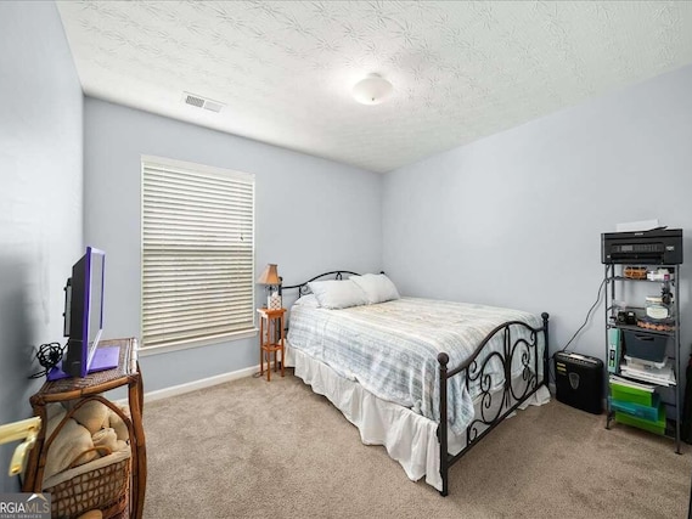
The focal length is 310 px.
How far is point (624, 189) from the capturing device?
2312mm

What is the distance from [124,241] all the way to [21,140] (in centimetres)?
170

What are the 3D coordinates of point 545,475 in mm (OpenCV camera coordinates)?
(1163, 1258, 1709)

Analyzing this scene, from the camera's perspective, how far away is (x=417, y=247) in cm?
403

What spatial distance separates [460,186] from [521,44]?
1743mm

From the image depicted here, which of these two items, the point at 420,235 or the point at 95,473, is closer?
the point at 95,473

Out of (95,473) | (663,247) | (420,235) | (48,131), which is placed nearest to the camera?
(95,473)

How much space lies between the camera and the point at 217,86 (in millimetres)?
2410

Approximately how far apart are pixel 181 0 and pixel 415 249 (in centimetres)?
326

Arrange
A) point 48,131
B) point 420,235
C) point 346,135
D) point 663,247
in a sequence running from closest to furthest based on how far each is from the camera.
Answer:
point 48,131, point 663,247, point 346,135, point 420,235

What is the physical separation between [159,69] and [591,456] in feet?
12.7

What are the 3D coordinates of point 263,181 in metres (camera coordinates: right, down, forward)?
(-0.91, -0.87, 3.47)

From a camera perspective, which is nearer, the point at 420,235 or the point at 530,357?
the point at 530,357

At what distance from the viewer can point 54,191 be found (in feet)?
5.46

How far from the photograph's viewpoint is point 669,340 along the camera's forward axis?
2089mm

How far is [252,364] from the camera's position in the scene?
3.38 meters

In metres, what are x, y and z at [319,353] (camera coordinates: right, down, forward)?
(-0.24, 0.86, 2.83)

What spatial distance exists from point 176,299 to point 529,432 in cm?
315

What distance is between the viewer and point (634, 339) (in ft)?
6.73

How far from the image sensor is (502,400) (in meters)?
2.23

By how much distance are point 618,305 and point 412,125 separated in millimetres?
2326

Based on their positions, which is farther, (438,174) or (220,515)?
(438,174)

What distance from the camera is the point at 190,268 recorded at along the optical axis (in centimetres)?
305
